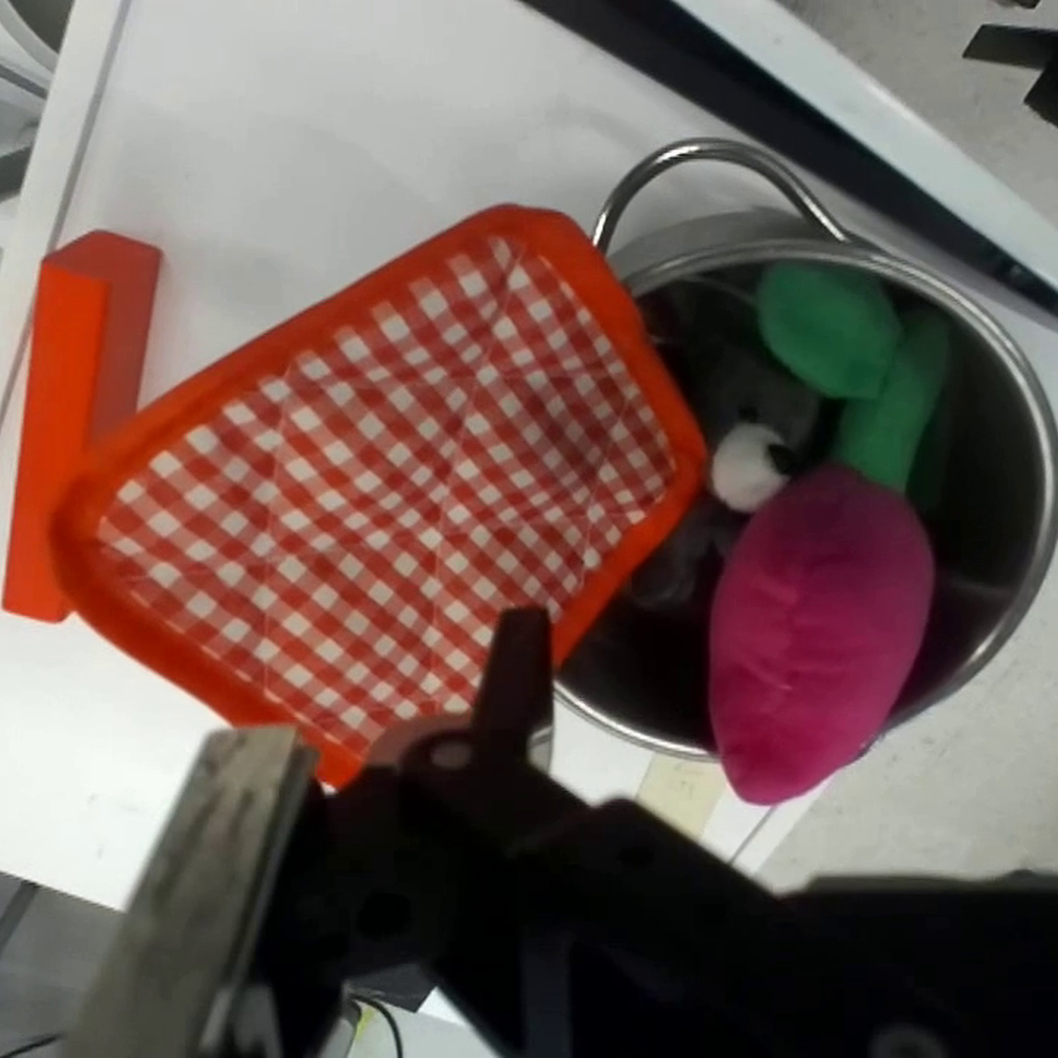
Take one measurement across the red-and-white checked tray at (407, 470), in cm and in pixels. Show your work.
Real size ≈ 10.7 cm
Edges: (134, 655), (657, 358)
Size in pixels = √((657 − 134)² + (655 − 358)²) = 601 px
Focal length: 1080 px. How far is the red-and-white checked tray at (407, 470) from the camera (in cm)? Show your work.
Depth = focal length × real size ÷ size in pixels = 1080 × 10.7 ÷ 601 = 19.2 cm
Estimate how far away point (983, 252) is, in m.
0.251
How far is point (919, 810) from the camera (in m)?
1.415
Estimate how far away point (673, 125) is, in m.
0.247
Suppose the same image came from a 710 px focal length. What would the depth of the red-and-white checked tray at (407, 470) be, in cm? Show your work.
Depth = focal length × real size ÷ size in pixels = 710 × 10.7 ÷ 601 = 12.6 cm
